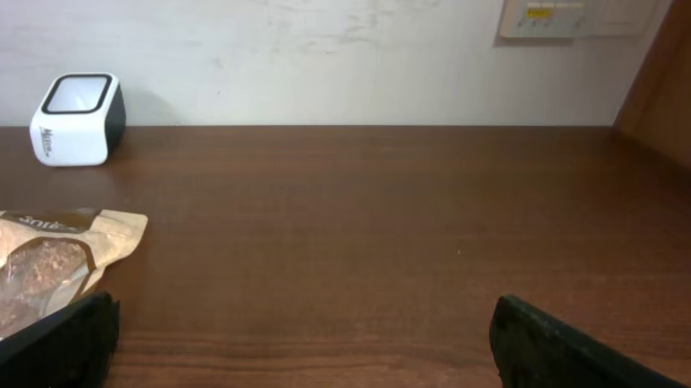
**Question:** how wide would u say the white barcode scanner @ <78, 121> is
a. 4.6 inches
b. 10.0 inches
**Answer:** a

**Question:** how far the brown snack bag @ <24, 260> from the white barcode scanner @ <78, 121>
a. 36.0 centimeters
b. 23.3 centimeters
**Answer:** b

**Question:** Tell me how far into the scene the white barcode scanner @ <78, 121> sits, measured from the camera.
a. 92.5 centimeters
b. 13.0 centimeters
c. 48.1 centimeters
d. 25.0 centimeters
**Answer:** c

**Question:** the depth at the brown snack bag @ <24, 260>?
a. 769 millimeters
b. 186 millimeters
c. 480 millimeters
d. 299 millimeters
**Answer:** d

